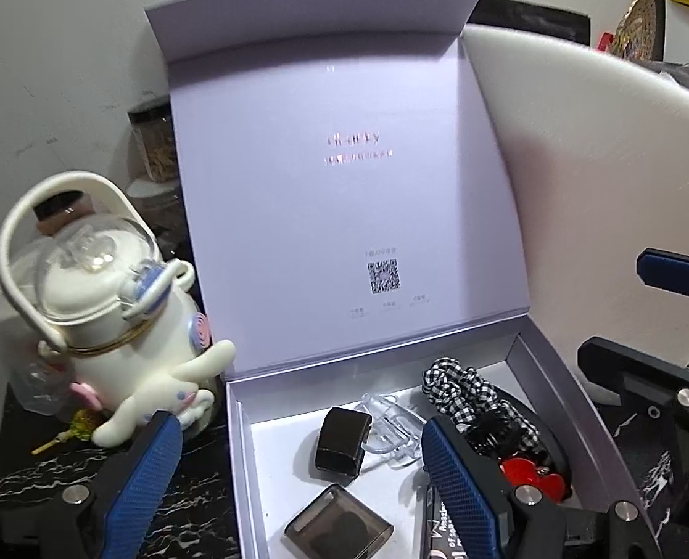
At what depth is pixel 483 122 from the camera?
0.25m

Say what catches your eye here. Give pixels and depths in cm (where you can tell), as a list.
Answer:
- white character-shaped kettle bottle [115, 325]: 16.3 cm
- dark rounded case [342, 445]: 20.7 cm
- checked scrunchie [461, 386]: 23.6 cm
- smoky square case [338, 534]: 17.0 cm
- black marble tabletop [177, 546]: 18.4 cm
- white rounded board [609, 158]

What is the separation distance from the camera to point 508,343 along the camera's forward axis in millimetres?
278

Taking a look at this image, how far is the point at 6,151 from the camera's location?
27.1 centimetres

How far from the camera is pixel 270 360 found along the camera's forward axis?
22.6 cm

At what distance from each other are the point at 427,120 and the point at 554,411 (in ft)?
0.73

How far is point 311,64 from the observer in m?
0.23

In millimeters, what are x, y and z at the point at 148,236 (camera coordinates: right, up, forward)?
(-111, 27, 196)

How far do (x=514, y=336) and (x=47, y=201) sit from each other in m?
0.45

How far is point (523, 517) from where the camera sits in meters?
0.06

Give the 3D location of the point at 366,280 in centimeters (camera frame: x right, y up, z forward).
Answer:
(1.3, -0.1, 23.6)

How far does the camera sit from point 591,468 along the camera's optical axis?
0.621ft

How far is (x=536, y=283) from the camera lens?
0.847 feet

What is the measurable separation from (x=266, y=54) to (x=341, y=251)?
14.9 centimetres

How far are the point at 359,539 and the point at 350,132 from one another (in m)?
0.24

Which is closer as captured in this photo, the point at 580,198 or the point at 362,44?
the point at 580,198

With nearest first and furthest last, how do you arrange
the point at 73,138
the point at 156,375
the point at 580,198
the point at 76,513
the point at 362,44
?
the point at 76,513, the point at 156,375, the point at 580,198, the point at 362,44, the point at 73,138

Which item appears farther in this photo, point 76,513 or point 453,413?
point 453,413
